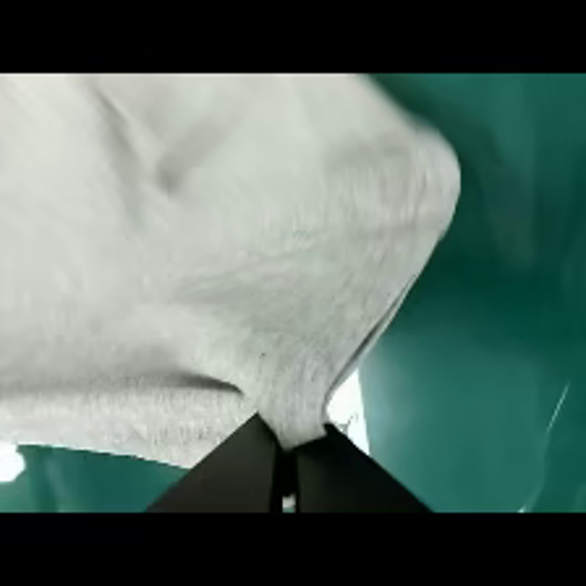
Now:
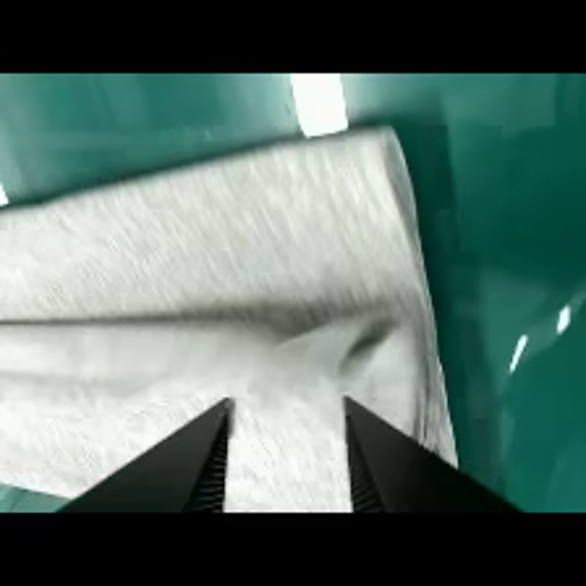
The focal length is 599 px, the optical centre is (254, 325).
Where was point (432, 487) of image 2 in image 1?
on the gripper
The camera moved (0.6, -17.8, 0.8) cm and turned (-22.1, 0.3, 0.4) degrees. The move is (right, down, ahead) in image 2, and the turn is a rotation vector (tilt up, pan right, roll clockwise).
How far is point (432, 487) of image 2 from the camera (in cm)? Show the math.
In image 1: it moves with the camera, so can't triangulate
Estimated depth: about 11.6 cm
